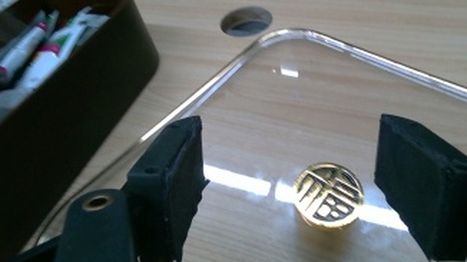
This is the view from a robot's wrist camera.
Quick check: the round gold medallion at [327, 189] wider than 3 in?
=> No.
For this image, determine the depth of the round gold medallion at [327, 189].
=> 0.160 m.
